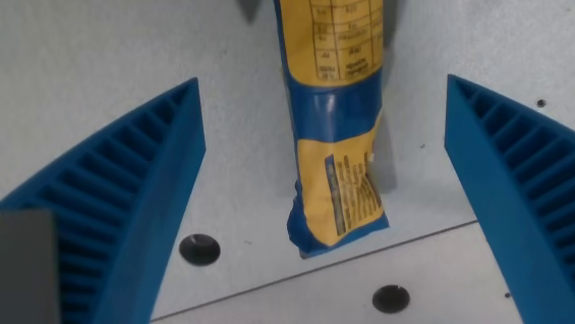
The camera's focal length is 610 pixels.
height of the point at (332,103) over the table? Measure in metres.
0.033 metres
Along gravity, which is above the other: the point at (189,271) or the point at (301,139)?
the point at (301,139)
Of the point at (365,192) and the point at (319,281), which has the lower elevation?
the point at (319,281)
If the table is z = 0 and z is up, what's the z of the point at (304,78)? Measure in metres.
0.030 metres
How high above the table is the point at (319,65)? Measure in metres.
0.032 metres
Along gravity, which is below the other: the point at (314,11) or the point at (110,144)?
the point at (314,11)
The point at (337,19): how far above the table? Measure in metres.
0.033 metres
